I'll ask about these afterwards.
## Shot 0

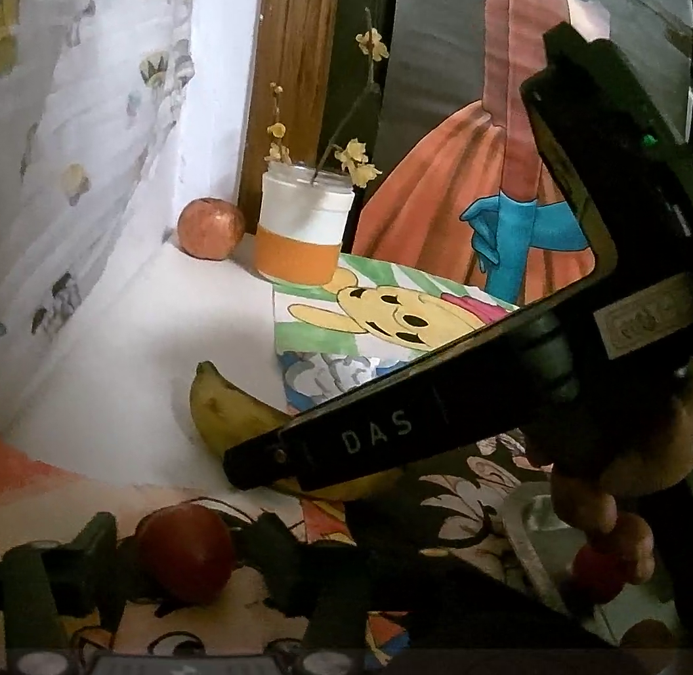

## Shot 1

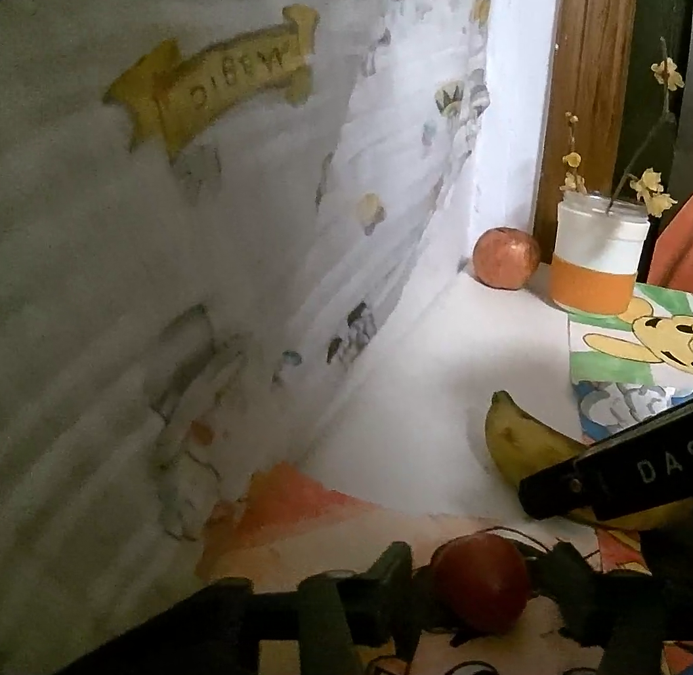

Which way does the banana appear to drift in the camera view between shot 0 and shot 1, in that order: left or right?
Right
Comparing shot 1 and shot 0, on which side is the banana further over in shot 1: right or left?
Right
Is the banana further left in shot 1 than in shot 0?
No
